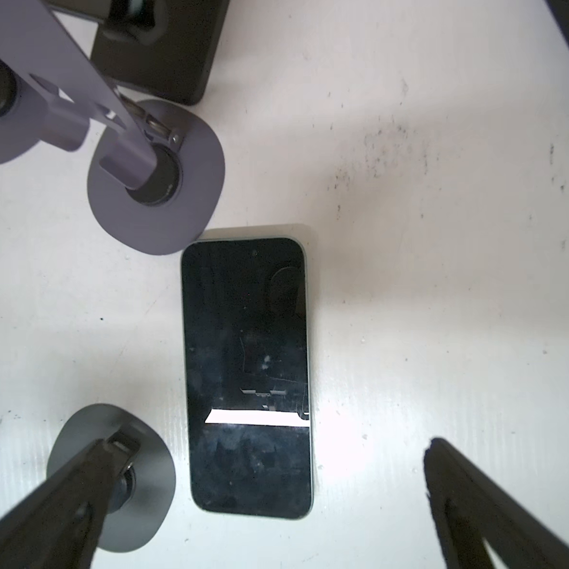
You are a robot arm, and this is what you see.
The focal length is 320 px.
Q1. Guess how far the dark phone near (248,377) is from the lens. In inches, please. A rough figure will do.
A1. 7

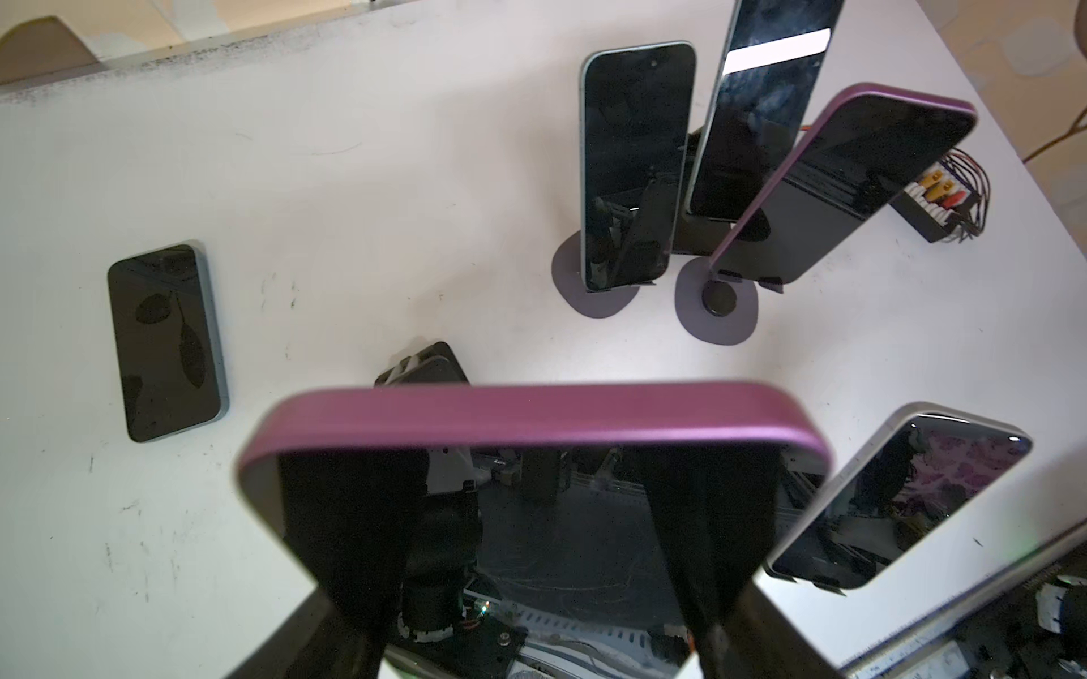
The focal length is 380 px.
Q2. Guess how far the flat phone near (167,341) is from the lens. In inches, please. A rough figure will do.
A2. 12

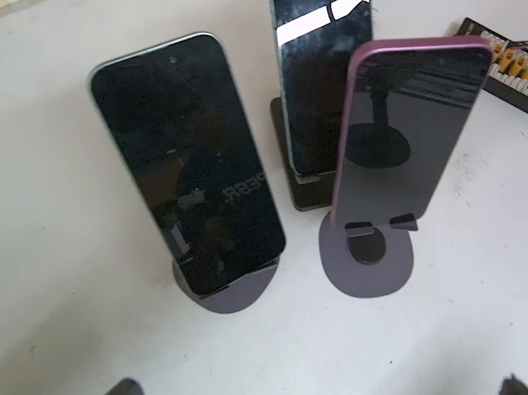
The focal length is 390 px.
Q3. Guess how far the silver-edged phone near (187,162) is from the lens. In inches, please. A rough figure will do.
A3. 9

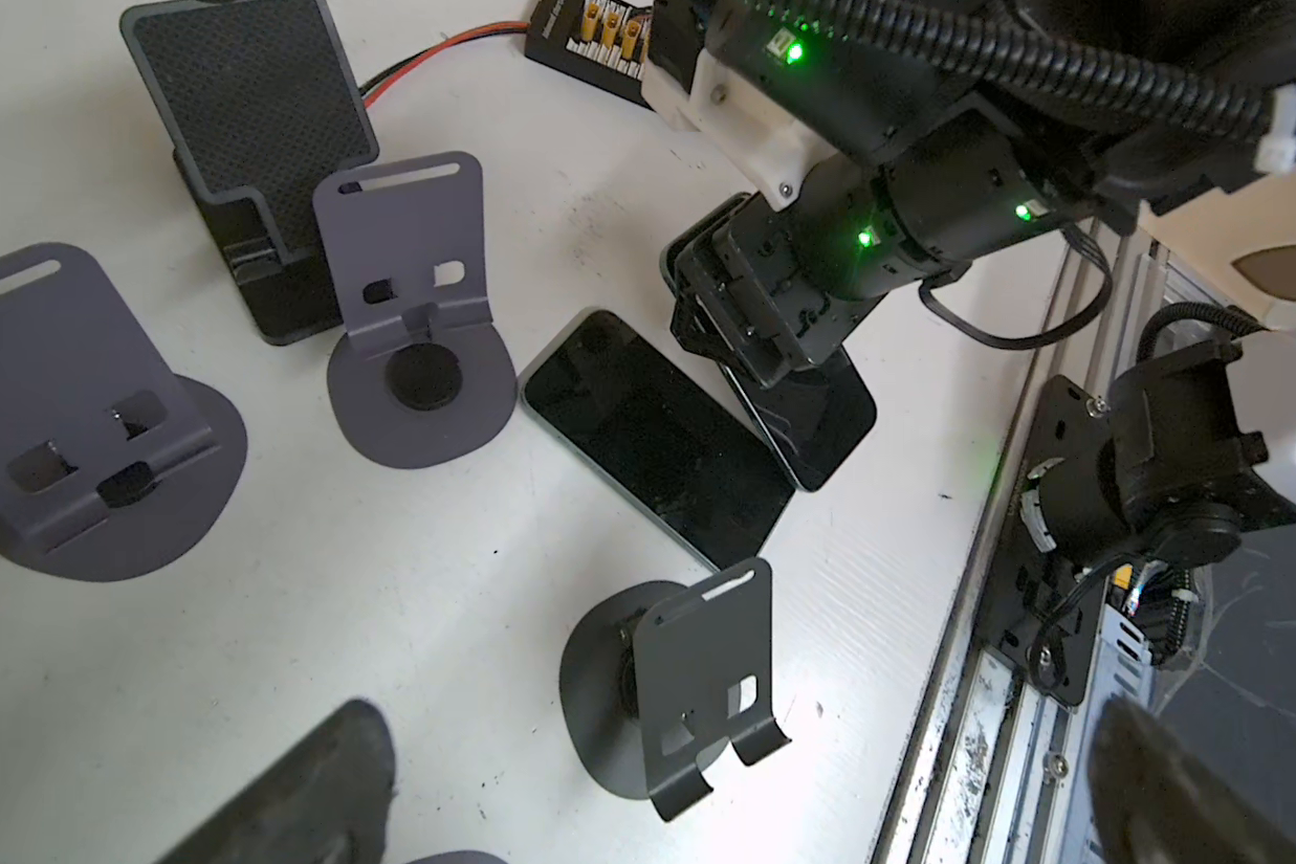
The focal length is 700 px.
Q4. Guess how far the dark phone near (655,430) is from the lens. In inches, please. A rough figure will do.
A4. 15

